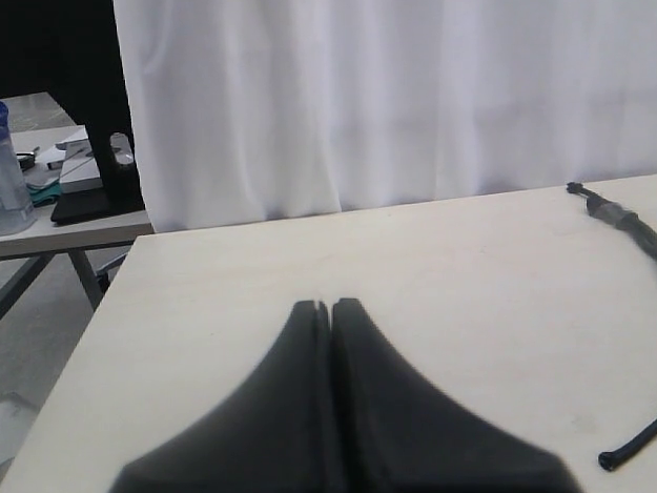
<question>does pixel 162,385 sit further than 0.2 metres away from the lens</question>
<answer>Yes</answer>
<question>Given pixel 286,242 and pixel 91,337, return the one farther from the camera.</question>
<answer>Pixel 286,242.</answer>
<question>What's the range from the camera to pixel 424,184?</question>
<answer>Roughly 0.707 metres from the viewpoint.</answer>
<question>how far apart pixel 463,63 and pixel 162,385</question>
<answer>It comes to 0.494 metres.</answer>
<question>Depth order question: does pixel 157,317 come after pixel 227,169 going away from the camera?</question>
<answer>No</answer>
<question>Where along the depth axis is pixel 463,63, counting from the camera?</question>
<answer>Maybe 0.630 metres.</answer>
<question>How far are pixel 91,337 and pixel 157,317 from each other?</question>
<answer>roughly 0.061 metres</answer>
<question>For the log: distance between pixel 424,184 and pixel 227,169?</question>
<answer>Looks like 0.266 metres.</answer>
